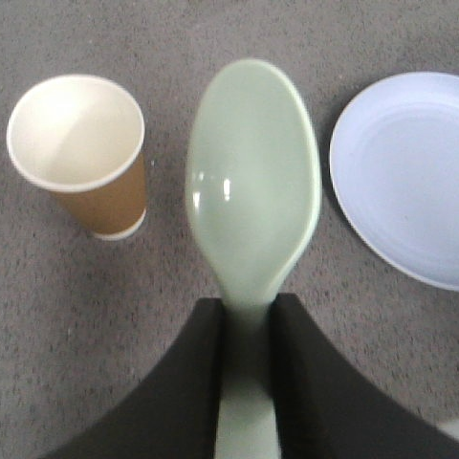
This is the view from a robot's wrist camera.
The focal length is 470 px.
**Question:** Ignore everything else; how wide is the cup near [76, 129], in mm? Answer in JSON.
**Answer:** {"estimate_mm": 82}

